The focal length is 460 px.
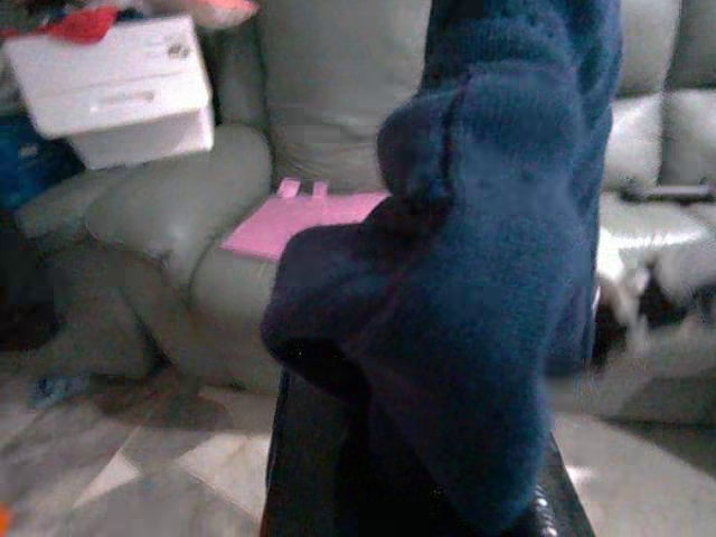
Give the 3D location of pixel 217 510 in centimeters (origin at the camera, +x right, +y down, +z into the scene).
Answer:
(-29.5, 49.6, 92.8)

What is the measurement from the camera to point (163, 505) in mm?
944

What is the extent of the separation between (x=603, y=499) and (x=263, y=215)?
0.945 metres

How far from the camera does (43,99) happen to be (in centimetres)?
91.0

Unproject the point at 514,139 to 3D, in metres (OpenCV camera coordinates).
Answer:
(0.020, -0.017, 0.060)

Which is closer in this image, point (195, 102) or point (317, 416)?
point (317, 416)

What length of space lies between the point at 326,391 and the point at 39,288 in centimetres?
95.7

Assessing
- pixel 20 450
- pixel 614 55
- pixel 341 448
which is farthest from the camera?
pixel 20 450

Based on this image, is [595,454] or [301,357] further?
[595,454]

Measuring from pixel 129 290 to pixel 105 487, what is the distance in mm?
433

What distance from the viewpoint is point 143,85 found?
3.169 ft

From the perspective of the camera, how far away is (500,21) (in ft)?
0.209

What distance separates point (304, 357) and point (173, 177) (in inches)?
39.93

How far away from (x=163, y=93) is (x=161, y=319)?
1.597 ft

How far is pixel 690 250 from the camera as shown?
286mm

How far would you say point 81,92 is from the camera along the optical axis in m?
0.931

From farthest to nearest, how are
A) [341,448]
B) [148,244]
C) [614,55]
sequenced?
[148,244] > [614,55] > [341,448]

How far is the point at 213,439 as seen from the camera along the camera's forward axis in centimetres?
105.3

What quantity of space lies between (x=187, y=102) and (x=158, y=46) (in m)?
0.124

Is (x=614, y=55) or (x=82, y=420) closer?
(x=614, y=55)

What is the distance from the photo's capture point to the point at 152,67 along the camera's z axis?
0.968m

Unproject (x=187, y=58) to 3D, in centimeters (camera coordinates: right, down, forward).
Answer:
(-38.0, -45.4, 98.9)

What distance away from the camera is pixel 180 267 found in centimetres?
87.6
